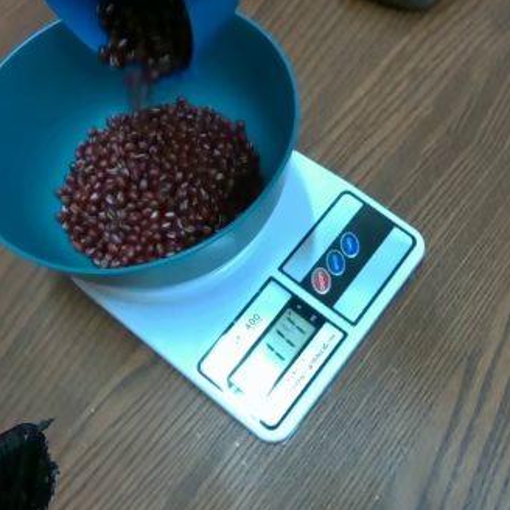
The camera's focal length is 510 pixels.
Projected onto the approach axis, the distance from the fingertips to the blue bowl seen at <50, 95> comes to 23 cm.
To aim the arm at the blue bowl seen at <50, 95>, jog it 14 cm to the left and 4 cm up.
Depth-wise, along the approach, the white scale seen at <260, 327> lies in front of the fingers by 17 cm.
The white scale is positioned to the gripper's left.
